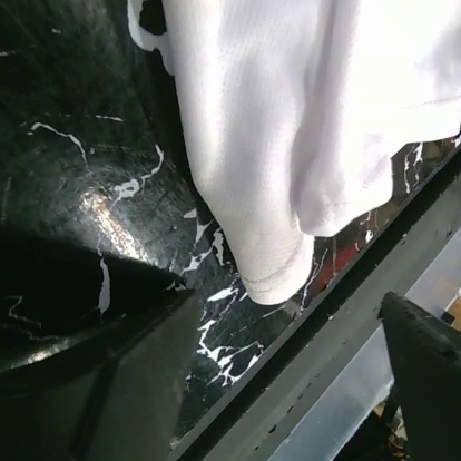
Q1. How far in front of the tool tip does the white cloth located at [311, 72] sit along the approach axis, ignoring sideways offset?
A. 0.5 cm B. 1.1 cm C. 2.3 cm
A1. C. 2.3 cm

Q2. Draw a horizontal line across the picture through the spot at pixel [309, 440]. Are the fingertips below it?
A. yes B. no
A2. B. no

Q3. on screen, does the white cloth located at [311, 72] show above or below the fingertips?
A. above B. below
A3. A. above

